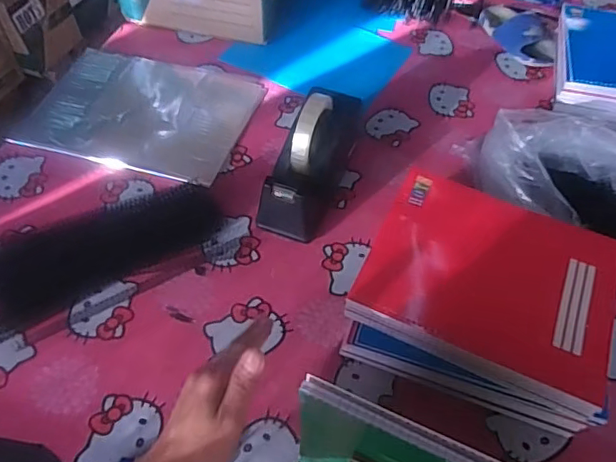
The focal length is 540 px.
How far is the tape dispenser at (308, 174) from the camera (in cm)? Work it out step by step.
Edge pixels: (344, 94), (277, 234)
True size ~ 20.2 cm
Apparent size = sqrt((344 - 277)**2 + (234 - 94)**2) = 155 px
Depth = focal length * true size / apparent size = 540 * 20.2 / 155 = 70.4 cm
